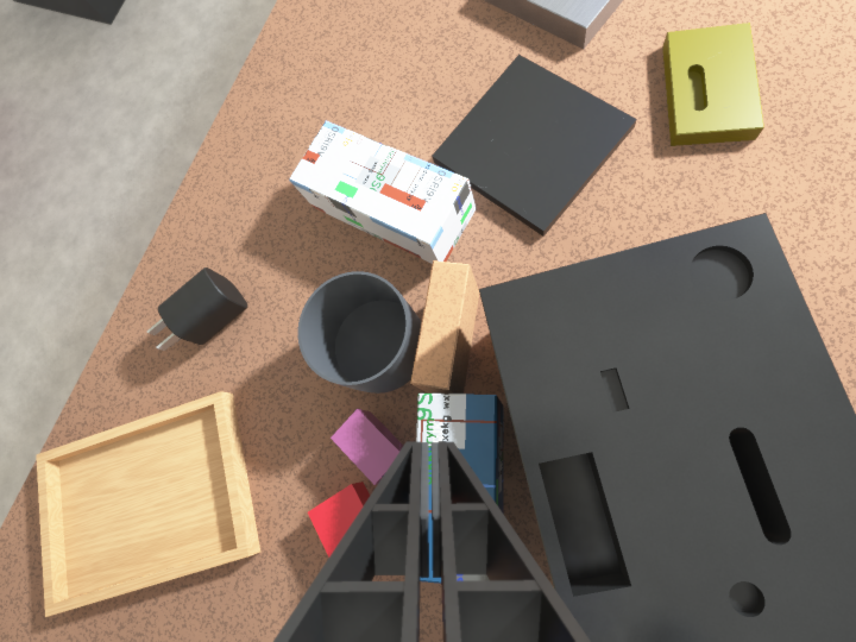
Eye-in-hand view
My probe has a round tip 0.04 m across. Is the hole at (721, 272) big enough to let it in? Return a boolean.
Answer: false
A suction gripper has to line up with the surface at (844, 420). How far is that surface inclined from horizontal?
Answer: 0 degrees
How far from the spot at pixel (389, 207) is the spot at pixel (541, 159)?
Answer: 0.10 m
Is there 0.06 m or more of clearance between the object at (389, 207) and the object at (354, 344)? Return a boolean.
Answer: false
